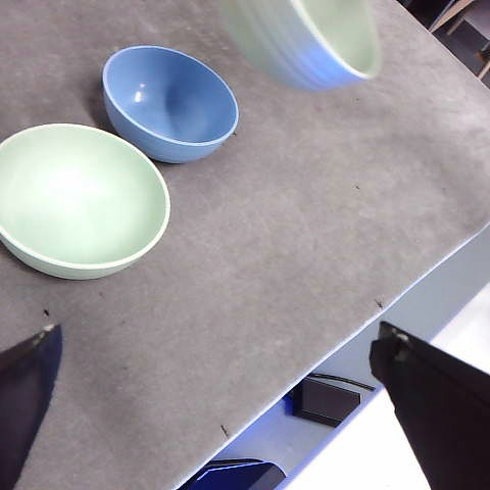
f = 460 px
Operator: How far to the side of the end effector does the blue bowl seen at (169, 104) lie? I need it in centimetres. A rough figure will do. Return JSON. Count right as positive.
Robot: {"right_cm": -6}
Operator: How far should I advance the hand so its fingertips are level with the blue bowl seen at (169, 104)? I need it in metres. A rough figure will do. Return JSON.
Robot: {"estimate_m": 0.42}
